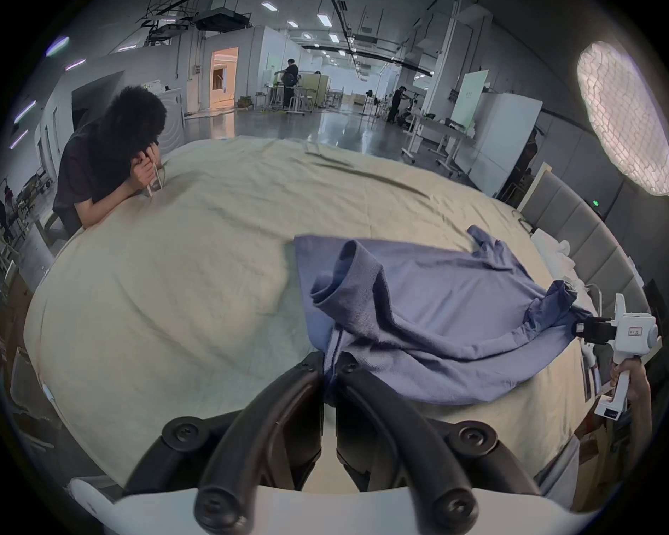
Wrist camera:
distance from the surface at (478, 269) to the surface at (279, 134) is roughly 3.34 m
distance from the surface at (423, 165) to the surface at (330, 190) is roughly 2.89 m
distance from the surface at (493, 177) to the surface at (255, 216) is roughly 3.29 m
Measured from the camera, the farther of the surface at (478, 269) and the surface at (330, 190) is the surface at (330, 190).
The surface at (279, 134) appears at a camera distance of 2.67 m.
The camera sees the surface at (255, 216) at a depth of 0.38 m.
